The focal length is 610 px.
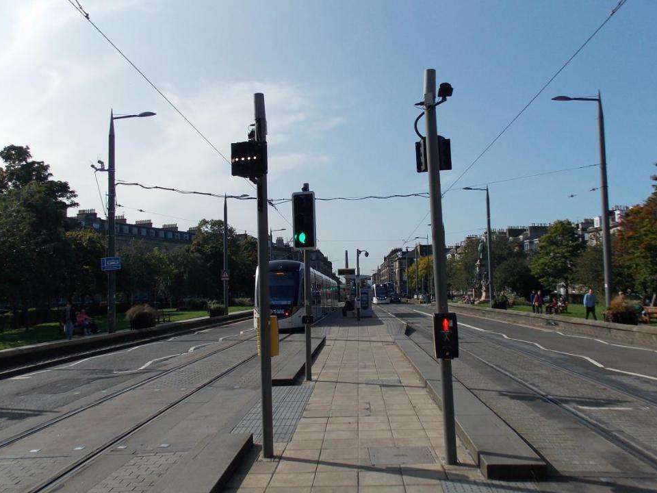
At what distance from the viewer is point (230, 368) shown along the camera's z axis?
50.9 feet

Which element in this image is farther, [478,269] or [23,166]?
[478,269]

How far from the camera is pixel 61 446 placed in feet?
26.0

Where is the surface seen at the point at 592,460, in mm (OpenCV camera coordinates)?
(2871, 2327, 6628)

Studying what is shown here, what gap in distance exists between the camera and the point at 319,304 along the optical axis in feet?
135

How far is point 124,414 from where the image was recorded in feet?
32.4

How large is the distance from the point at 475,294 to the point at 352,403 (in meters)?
61.9

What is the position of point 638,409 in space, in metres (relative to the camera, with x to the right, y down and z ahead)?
(4.70, 2.47, 9.22)

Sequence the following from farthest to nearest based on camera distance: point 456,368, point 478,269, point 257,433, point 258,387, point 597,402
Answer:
point 478,269 > point 456,368 > point 258,387 > point 597,402 > point 257,433

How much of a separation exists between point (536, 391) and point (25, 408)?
9.20 metres

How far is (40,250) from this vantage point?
29439 millimetres

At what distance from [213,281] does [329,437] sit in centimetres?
6732

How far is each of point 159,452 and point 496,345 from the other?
1511 cm

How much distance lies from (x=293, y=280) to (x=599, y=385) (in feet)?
61.2

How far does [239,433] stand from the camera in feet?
25.8

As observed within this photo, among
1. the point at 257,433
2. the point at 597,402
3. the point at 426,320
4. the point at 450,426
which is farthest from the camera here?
the point at 426,320

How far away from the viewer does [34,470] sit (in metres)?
6.80

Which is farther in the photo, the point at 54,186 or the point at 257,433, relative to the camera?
the point at 54,186

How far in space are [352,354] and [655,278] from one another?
69.7 feet

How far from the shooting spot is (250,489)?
5695 mm

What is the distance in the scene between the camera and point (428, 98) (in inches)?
267

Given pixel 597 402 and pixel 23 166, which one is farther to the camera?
pixel 23 166

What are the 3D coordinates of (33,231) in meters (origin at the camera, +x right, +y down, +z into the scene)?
(-14.84, -0.77, 30.79)
